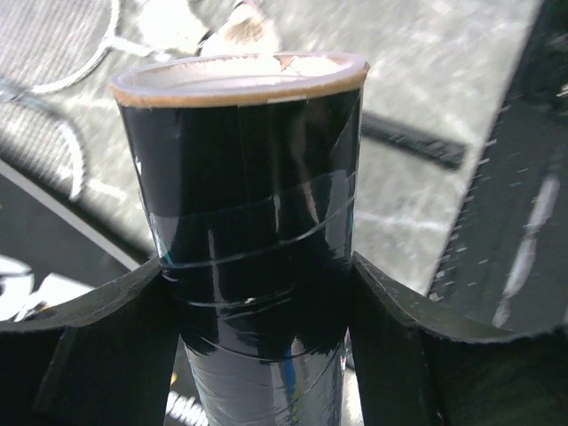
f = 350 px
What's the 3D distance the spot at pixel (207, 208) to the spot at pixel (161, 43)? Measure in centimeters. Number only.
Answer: 39.8
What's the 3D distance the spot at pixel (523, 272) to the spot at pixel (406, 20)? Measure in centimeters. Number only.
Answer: 28.7
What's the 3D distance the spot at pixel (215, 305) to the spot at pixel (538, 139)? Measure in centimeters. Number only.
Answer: 37.6
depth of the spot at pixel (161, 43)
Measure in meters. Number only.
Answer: 0.409
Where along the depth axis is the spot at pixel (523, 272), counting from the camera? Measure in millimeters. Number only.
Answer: 323
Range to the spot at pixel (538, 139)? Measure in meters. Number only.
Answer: 0.339
